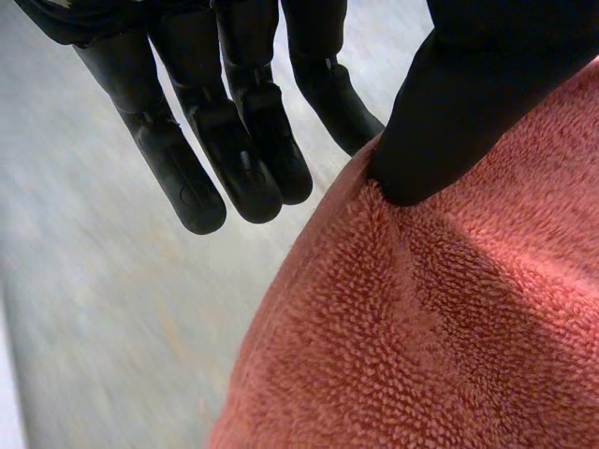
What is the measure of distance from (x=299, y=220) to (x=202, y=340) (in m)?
0.253

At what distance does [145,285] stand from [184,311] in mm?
81

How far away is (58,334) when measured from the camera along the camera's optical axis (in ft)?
1.856

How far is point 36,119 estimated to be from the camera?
2.456 feet

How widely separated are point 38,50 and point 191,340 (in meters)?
0.772

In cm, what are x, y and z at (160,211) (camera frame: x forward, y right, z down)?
(65.7, -25.1, -2.8)

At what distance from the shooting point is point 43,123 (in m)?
0.745

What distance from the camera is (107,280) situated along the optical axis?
1.980 feet

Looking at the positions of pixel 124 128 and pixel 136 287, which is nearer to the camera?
pixel 136 287

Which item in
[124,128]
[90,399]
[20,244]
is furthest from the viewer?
[124,128]

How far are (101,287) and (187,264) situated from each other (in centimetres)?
14.3

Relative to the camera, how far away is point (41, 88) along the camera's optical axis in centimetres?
78.3

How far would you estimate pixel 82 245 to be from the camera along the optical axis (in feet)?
2.068

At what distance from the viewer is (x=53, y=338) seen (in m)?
0.563

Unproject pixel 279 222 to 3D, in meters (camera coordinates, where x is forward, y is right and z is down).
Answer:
(0.648, -0.037, -0.010)

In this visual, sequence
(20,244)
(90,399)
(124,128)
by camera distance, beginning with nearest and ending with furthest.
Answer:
(90,399) < (20,244) < (124,128)

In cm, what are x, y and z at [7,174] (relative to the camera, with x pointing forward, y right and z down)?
(69.2, -55.6, -10.1)

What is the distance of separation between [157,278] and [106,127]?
35.6cm

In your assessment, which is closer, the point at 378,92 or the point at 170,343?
the point at 170,343

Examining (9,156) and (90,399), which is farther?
(9,156)

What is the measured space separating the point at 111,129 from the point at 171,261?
1.076 ft

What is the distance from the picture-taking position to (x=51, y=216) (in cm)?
65.5

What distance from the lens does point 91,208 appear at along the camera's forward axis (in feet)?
2.171
